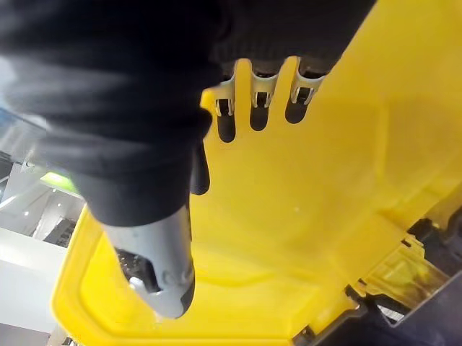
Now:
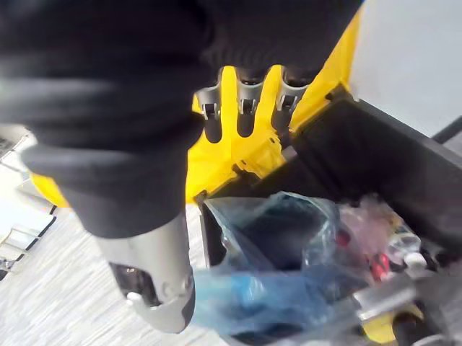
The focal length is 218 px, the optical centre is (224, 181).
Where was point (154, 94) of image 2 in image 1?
on the gripper
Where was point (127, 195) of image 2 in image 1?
on the gripper
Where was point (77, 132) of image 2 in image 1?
on the gripper
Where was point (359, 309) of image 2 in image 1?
out of view
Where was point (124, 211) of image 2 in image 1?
on the gripper
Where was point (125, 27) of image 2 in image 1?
on the gripper
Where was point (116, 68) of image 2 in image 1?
on the gripper
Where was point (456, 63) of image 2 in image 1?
out of view
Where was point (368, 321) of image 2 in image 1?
out of view
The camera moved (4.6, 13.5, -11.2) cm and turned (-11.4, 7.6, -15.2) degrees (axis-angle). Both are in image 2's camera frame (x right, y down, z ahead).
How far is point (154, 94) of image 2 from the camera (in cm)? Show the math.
Same point in image 1: it moves with the camera, so can't triangulate
Estimated depth ≈ 4.8 cm
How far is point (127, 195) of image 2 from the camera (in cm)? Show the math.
Same point in image 1: it moves with the camera, so can't triangulate
Estimated depth ≈ 5.6 cm
